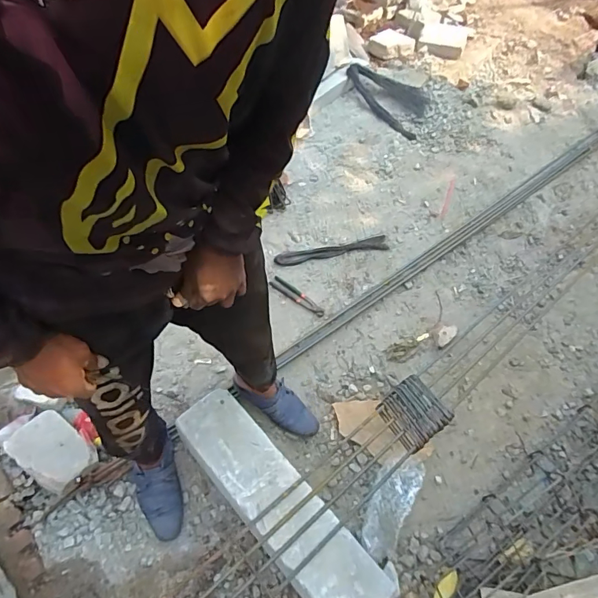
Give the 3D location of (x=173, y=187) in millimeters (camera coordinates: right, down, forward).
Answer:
(-104, -92, 355)

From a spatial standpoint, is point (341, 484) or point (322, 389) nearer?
point (341, 484)

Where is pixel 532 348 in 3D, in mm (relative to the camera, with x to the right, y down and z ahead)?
(837, 176, 1551)

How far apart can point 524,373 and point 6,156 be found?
5.274 feet

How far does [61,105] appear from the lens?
218 mm

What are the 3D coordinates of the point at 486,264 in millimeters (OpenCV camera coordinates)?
(754, -140, 1733)

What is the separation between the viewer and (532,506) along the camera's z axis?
1.24m

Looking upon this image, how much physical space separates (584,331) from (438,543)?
98.8 cm

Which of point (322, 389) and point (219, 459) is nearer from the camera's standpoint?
point (219, 459)

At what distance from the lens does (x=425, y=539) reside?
1.17 metres

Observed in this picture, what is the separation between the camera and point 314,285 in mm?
1562

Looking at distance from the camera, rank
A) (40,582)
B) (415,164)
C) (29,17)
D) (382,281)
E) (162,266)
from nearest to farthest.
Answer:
(29,17) → (162,266) → (40,582) → (382,281) → (415,164)

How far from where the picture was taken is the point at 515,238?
1.81 metres

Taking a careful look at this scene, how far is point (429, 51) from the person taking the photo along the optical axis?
97.37 inches

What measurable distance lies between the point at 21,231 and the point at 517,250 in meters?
1.83

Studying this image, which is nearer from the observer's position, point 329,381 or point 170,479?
point 170,479

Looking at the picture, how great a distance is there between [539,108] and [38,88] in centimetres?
265.3

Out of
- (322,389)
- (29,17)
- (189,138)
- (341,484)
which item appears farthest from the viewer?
(322,389)

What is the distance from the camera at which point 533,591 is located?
3.526 ft

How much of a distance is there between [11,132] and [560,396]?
165.1 cm

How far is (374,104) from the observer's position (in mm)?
2095

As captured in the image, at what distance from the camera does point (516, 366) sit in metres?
1.50

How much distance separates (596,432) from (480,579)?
0.60 m
